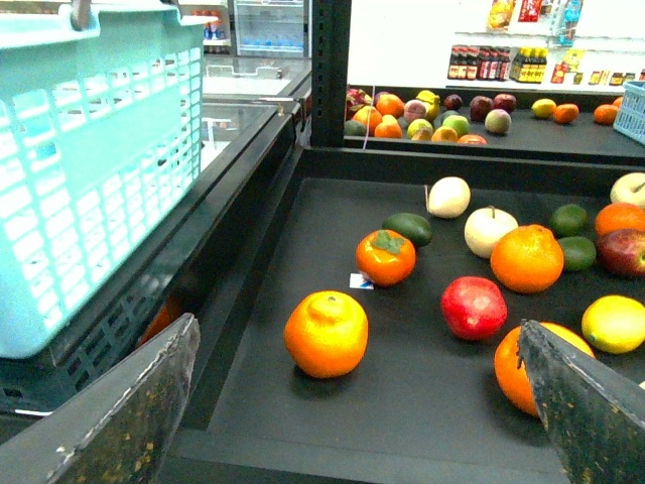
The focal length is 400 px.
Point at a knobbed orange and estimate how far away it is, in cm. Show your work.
Location: (325, 333)
Opposite edges: (326, 290), (326, 378)
Size in the image = 378 - 290 = 88 px
Actual size ≈ 10.1 cm
Depth = focal length × actual size / size in the image = 400 × 10.1 / 88 = 45.9 cm
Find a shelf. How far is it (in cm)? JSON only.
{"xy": [383, 435], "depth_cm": 42.5}
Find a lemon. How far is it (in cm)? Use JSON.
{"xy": [613, 323], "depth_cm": 50.2}
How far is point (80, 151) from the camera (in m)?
0.271
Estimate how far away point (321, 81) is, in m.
0.982
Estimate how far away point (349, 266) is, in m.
0.686
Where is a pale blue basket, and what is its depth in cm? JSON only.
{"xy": [91, 152], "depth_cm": 28.4}
